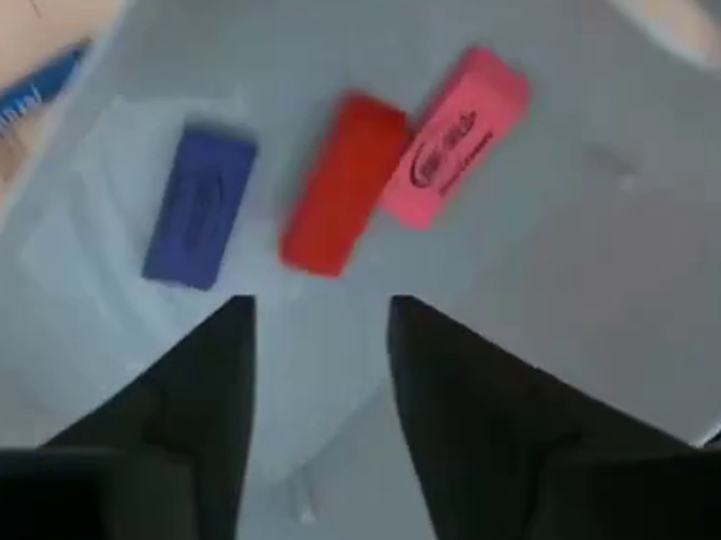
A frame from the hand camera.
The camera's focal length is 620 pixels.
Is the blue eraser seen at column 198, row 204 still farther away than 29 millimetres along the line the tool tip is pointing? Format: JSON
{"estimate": true}

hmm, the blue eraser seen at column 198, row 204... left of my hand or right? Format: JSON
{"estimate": "left"}

